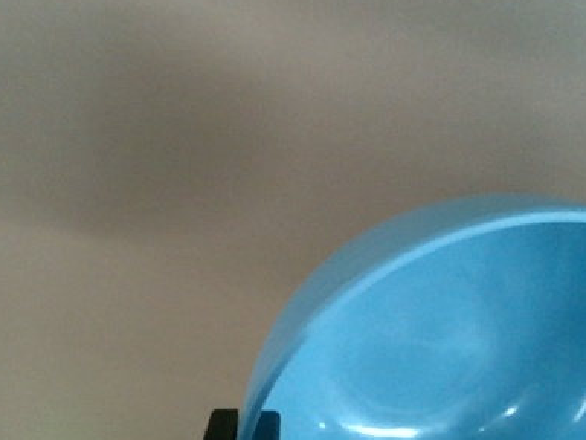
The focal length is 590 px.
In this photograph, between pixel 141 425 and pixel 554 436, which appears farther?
pixel 141 425

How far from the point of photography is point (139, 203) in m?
0.362

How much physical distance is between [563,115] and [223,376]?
294 millimetres

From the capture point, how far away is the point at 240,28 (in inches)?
12.38

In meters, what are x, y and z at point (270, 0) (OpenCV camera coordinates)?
(-0.012, -0.113, 0.309)

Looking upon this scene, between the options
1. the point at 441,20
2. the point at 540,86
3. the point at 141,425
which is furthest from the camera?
the point at 141,425

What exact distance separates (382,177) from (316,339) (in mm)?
206

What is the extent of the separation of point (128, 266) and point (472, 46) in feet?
0.812

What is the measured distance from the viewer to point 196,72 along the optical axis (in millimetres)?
324

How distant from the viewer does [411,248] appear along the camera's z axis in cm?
12.2

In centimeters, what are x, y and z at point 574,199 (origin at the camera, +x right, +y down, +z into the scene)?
(18.4, -1.3, 39.0)

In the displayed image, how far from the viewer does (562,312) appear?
17.5 cm

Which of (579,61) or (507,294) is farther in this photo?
(579,61)

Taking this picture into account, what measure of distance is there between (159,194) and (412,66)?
166 millimetres

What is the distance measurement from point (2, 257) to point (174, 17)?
18.9 cm

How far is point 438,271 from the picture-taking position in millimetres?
173

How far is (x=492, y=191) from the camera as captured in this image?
1.252 ft

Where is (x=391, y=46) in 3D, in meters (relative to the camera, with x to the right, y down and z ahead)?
(0.054, -0.094, 0.327)

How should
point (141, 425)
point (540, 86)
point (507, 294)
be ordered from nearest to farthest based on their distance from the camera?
point (507, 294), point (540, 86), point (141, 425)

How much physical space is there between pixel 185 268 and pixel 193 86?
0.404 ft

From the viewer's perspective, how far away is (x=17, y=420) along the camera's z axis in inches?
17.68

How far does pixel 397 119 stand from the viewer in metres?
0.350
